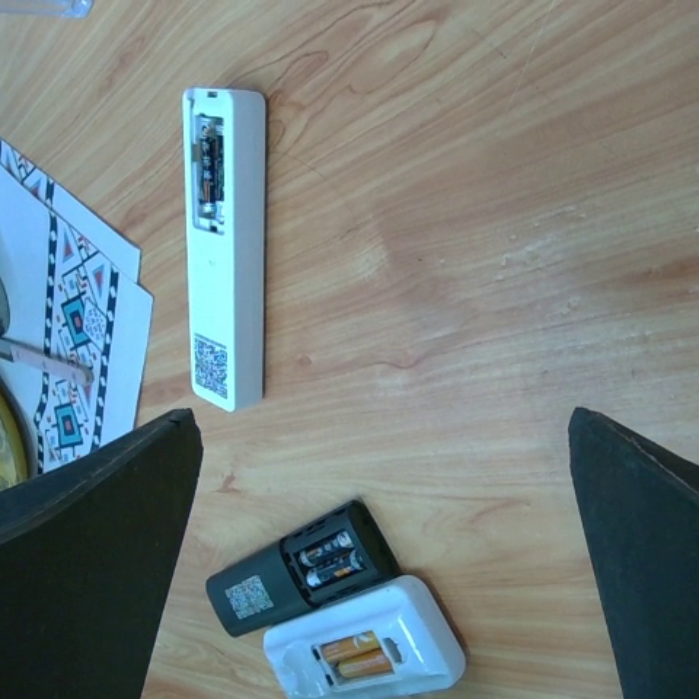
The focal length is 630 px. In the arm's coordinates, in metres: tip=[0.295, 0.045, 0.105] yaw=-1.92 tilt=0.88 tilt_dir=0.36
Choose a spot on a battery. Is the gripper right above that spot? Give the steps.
Battery: pixel (319, 552)
Spot straight below the gripper: (535, 344)
Gap right in the image ≈ -0.102 m
Gap up in the image ≈ -0.118 m
Image right, in the arm's axes = (cos(yaw), sin(yaw)) = (cos(-1.92), sin(-1.92)) = (-0.342, -0.940)
Image up, in the arm's axes = (-sin(yaw), cos(yaw)) = (0.940, -0.342)
Move = gap right * image right + gap up * image up = -0.102 * (-0.342, -0.940) + (-0.118) * (0.940, -0.342) = (-0.076, 0.136) m
New position = tip + move = (0.295, 0.045) + (-0.076, 0.136) = (0.219, 0.181) m
Length of the move = sqrt((-0.076)^2 + 0.136^2) = 0.156 m
Lined up (within 0.02 m)? 0.156 >= 0.02, so no
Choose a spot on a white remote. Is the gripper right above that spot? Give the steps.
White remote: pixel (224, 112)
Spot straight below the gripper: (535, 344)
Gap right in the image ≈ -0.133 m
Gap up in the image ≈ 0.085 m
Image right, in the arm's axes = (cos(yaw), sin(yaw)) = (cos(-1.92), sin(-1.92)) = (-0.342, -0.940)
Image up, in the arm's axes = (-sin(yaw), cos(yaw)) = (0.940, -0.342)
Move = gap right * image right + gap up * image up = -0.133 * (-0.342, -0.940) + 0.085 * (0.940, -0.342) = (0.125, 0.096) m
New position = tip + move = (0.295, 0.045) + (0.125, 0.096) = (0.420, 0.141) m
Length of the move = sqrt(0.125^2 + 0.096^2) = 0.158 m
Lined up (within 0.02 m)? 0.158 >= 0.02, so no
